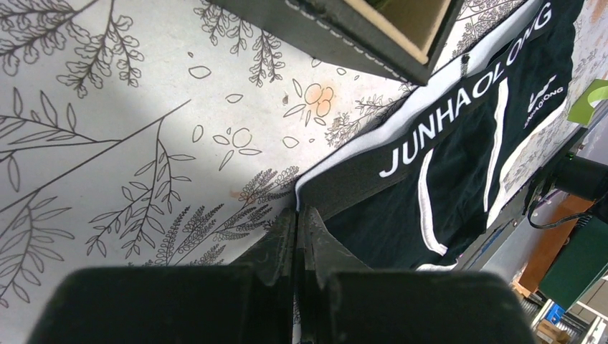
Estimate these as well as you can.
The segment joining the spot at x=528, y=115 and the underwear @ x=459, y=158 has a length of 135 mm.
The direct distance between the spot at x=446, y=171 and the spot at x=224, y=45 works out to 206 mm.
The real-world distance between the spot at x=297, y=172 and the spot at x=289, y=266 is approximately 71 mm.
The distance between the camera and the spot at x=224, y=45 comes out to 100 mm.
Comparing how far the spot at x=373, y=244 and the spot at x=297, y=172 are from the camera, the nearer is the spot at x=297, y=172.
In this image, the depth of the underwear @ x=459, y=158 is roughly 252 mm.
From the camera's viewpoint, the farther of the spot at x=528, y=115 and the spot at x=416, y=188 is the spot at x=528, y=115.
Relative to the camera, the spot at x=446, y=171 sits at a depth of 247 mm.
